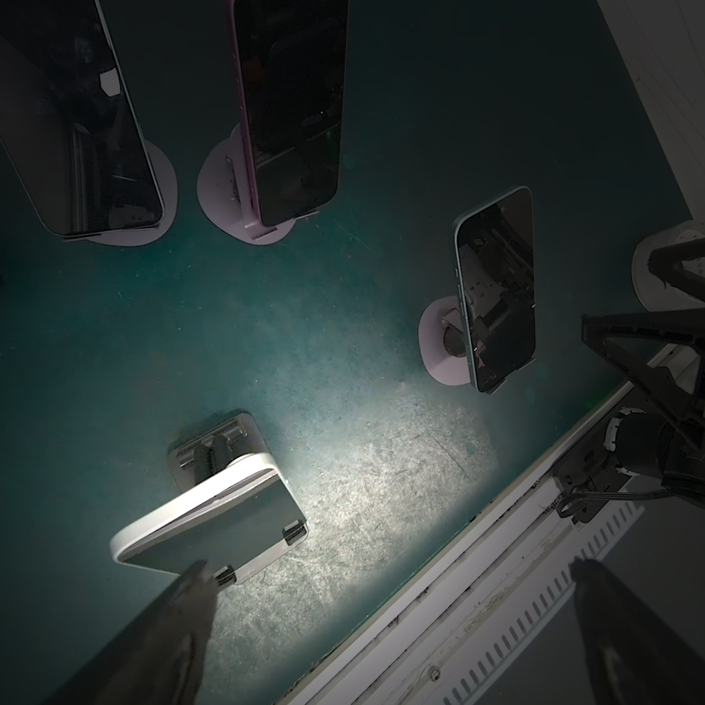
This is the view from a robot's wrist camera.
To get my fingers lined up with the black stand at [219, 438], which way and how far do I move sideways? left: 5.3 in
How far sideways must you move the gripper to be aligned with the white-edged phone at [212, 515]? left: 3.2 in
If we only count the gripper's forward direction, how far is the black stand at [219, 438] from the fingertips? 8.2 in
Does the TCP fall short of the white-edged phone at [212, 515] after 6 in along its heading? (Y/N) N
